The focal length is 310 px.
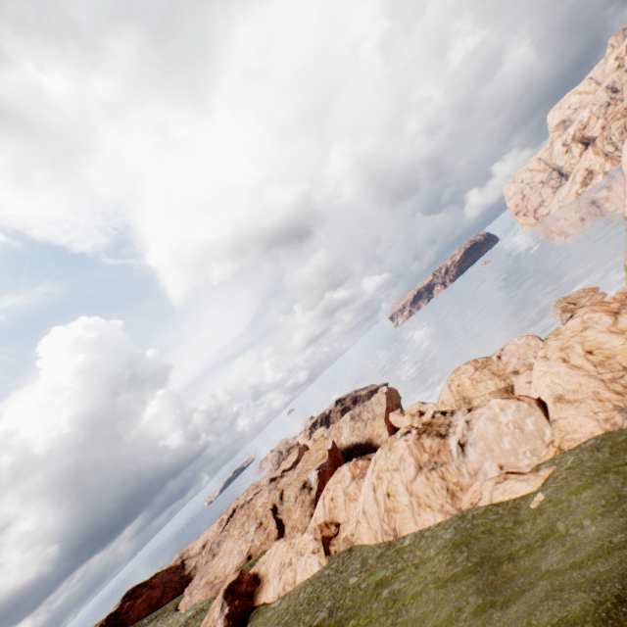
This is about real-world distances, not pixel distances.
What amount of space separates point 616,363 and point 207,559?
77744mm

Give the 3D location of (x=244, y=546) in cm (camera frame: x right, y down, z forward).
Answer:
(-1201, 4045, 5450)

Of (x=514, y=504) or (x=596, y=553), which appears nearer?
(x=596, y=553)

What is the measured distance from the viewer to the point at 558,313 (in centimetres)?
6019

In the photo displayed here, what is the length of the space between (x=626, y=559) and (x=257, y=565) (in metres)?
46.7

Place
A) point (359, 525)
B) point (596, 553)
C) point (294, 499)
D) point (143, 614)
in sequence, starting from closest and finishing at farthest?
point (596, 553), point (359, 525), point (294, 499), point (143, 614)

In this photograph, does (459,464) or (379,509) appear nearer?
(459,464)

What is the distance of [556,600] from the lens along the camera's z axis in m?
8.04

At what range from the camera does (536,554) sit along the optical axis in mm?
12195

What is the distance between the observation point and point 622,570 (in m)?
7.64

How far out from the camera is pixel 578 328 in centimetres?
2336

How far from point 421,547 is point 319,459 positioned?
47.1 meters

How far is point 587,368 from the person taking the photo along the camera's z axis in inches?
828

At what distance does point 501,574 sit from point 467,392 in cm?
3793

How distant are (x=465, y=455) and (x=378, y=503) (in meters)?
8.60

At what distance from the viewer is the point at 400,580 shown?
18.4 metres

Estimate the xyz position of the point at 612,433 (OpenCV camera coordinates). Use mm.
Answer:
(16797, 6735, 17594)

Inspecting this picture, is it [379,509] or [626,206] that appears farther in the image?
[626,206]

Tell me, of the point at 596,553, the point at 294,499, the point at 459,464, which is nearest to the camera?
the point at 596,553

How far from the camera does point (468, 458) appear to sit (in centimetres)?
2358

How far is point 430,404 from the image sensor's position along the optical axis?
68.4m

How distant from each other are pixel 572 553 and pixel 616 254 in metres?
82.0

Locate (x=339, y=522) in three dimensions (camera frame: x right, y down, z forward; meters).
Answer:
(2.93, 23.64, 35.44)
